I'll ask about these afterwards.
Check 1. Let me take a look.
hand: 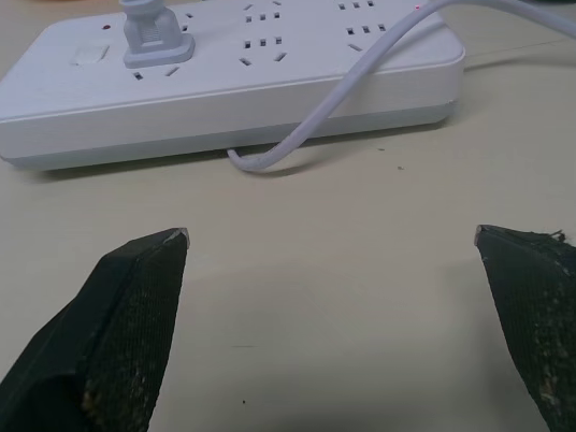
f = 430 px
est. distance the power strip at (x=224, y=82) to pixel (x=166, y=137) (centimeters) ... 3
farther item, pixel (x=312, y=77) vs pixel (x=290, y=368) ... pixel (x=312, y=77)
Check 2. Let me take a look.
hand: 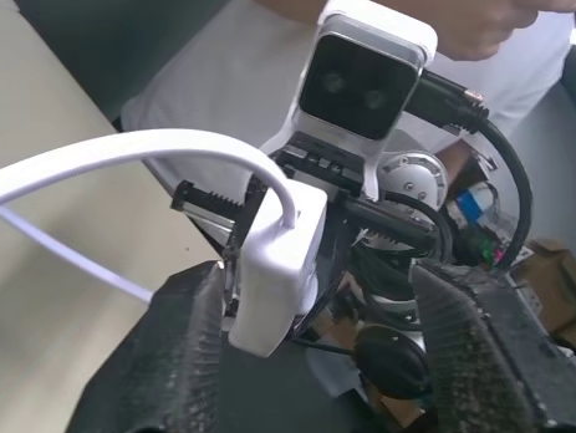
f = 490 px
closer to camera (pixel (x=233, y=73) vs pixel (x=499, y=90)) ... pixel (x=233, y=73)
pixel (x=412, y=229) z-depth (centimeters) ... 20
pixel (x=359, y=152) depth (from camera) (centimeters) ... 21
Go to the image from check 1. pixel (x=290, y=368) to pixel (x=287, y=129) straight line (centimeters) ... 10
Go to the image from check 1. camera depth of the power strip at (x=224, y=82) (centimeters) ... 16
